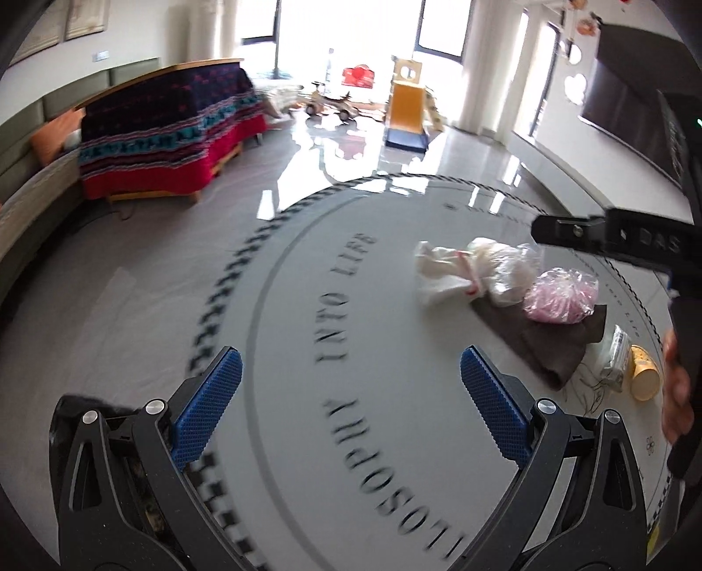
- How far away from the viewer does the surface at (195, 241) sit in centimeters?
- 95.2 centimeters
- which one closer to camera, the surface at (332, 477) or the surface at (219, 341)?
- the surface at (332, 477)
- Depth check: which is nearer the camera, the surface at (450, 486) or the surface at (166, 161)?
- the surface at (450, 486)
- Tell me which of the surface at (224, 445) and the surface at (485, 325) is more distant from the lens.
- the surface at (485, 325)
- how far is it the surface at (450, 486) to the surface at (485, 325)
(in centimeters)
- 17.2 centimeters
